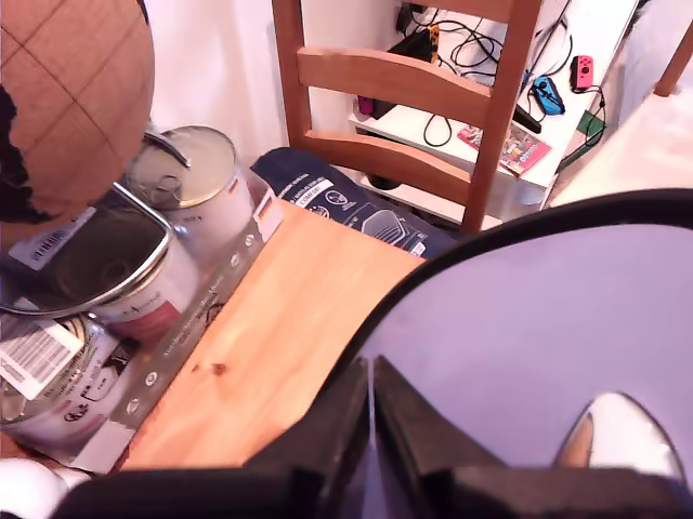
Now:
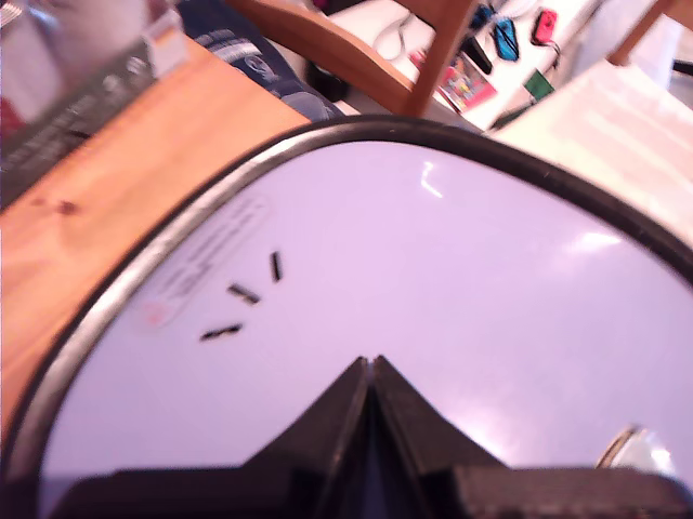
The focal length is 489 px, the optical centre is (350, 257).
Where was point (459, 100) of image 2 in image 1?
[516, 164]
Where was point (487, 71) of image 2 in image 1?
[537, 131]
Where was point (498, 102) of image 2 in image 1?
[554, 156]
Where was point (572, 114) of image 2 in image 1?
[632, 155]
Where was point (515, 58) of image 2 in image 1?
[561, 111]
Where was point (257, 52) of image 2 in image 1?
[331, 185]
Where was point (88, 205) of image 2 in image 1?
[234, 363]
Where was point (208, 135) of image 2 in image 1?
[313, 281]
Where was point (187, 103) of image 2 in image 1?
[292, 256]
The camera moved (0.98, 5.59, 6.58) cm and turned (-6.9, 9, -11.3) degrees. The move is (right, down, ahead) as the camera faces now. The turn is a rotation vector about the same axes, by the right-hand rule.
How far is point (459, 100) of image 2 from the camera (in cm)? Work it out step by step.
In image 1: (516, 164)
Lens distortion: small
With the camera's turn undone = (516, 164) rotated by (6.9, -9, 11.3) degrees = (458, 134)
Shift in y = 134 - 100 = 34 px
Pixels from centre = 134 - 257 = -123 px
Depth = (focal length · move down - pixels from centre · move ahead) / shift = (489 · 5.59 - (-123) · 6.58) / 34 = (2733.51 - (-809.34)) / 34 = 3542.85 / 34 = 104.2 cm
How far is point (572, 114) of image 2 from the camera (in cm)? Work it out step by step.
In image 1: (632, 155)
Lens distortion: small
With the camera's turn undone = (632, 155) rotated by (6.9, -9, 11.3) degrees = (562, 150)
Shift in y = 150 - 114 = 36 px
Pixels from centre = 150 - 257 = -107 px
Depth = (focal length · move down - pixels from centre · move ahead) / shift = (489 · 5.59 - (-107) · 6.58) / 36 = (2733.51 - (-704.06)) / 36 = 3437.57 / 36 = 95.5 cm
